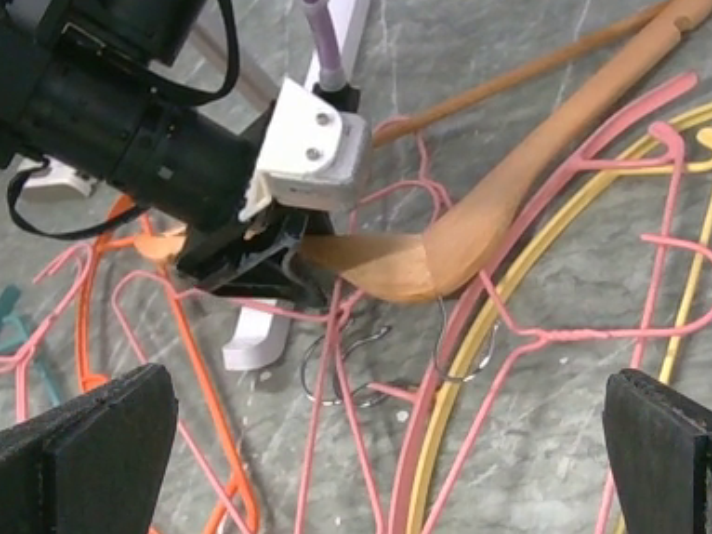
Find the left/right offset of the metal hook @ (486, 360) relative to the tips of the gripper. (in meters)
0.042 meters right

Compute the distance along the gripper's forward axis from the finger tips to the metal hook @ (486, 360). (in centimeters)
15.2 centimeters

